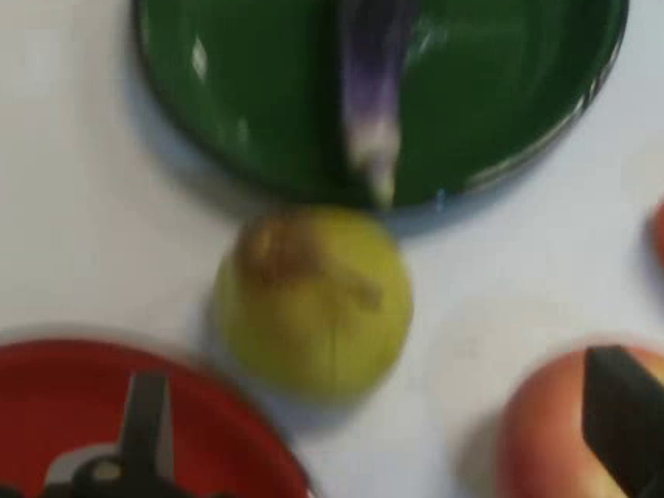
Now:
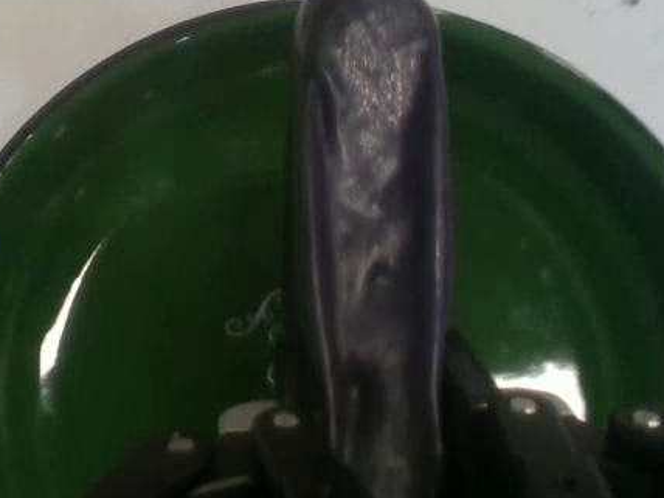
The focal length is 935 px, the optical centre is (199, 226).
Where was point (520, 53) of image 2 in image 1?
out of view
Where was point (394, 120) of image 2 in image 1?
out of view
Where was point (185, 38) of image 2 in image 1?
out of view
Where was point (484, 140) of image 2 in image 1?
out of view
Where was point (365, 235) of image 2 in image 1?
out of view
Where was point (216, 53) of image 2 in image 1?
out of view
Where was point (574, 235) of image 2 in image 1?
out of view
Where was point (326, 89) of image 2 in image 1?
out of view
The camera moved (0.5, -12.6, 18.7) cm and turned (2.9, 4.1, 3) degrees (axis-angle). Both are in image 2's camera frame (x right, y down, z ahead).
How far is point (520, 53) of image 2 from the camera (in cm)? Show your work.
Match in image 1: out of view, so can't triangulate
Depth ~ 27.8 cm
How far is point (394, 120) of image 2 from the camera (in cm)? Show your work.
Match in image 1: out of view, so can't triangulate
Depth ~ 17.8 cm
